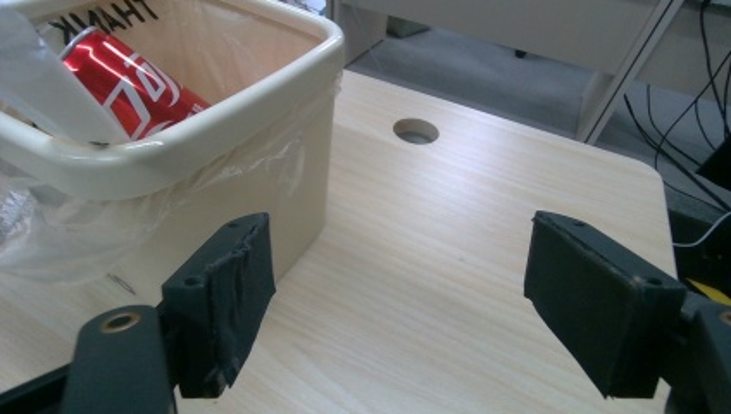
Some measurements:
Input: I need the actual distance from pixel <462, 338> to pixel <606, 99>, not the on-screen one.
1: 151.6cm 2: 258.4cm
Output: 1
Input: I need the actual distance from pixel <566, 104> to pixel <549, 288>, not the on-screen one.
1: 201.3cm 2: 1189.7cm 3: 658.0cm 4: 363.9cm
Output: 1
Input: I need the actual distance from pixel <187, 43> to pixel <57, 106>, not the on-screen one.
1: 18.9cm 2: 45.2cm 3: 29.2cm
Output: 1
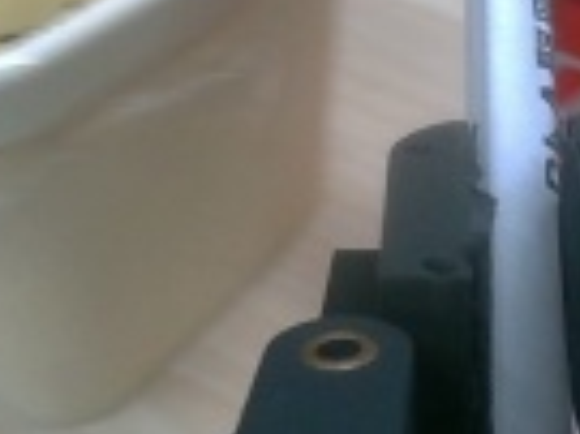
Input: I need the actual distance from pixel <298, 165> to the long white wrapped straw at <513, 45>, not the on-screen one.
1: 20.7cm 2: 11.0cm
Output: 1
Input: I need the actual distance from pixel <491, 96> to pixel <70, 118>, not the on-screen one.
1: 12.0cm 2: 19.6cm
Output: 1
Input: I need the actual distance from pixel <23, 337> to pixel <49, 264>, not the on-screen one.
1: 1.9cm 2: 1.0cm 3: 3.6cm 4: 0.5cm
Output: 3
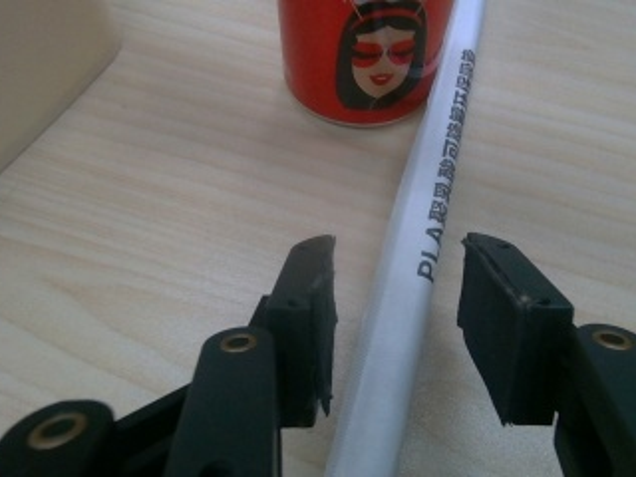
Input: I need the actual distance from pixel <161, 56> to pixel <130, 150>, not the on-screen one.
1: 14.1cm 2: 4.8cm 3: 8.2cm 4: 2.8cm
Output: 2
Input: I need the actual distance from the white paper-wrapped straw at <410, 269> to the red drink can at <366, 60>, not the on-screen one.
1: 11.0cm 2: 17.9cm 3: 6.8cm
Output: 3
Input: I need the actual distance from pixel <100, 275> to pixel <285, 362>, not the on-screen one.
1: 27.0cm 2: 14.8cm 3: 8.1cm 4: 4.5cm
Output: 3
